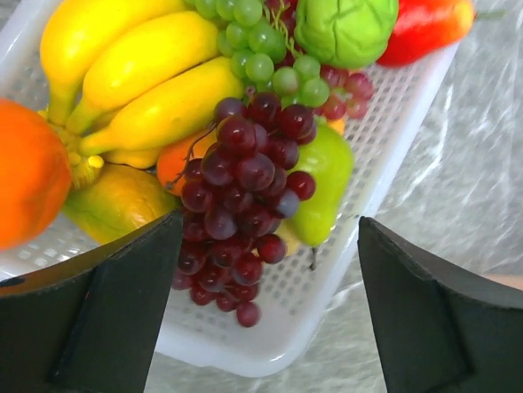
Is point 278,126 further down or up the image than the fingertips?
up
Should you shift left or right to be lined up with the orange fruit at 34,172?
left
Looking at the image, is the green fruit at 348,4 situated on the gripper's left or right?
right
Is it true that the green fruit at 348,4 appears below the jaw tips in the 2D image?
no
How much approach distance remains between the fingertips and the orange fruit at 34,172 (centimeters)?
3.0
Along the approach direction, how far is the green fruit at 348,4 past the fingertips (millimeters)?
136
